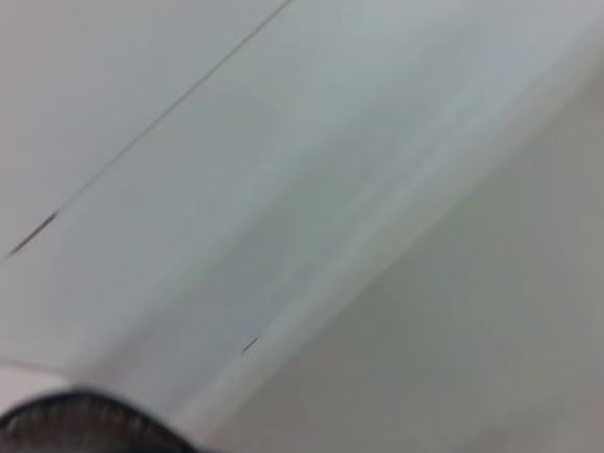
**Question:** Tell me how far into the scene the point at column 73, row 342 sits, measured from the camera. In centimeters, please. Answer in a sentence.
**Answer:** The point at column 73, row 342 lies at roughly 80.8 cm from the camera.

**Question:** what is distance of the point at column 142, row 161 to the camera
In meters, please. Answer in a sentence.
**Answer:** The z-distance from the camera to the point at column 142, row 161 is 0.633 m.

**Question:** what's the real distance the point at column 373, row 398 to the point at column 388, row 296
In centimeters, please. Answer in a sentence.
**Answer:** In the real scene, the point at column 373, row 398 and the point at column 388, row 296 are separated by 18.4 cm, point to point.

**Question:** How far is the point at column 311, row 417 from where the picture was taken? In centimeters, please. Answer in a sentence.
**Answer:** The estimated depth of the point at column 311, row 417 from the camera is 147.7 cm.

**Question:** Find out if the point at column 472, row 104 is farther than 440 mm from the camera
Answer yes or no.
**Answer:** Yes.

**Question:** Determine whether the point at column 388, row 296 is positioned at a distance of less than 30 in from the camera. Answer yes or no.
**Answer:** No.

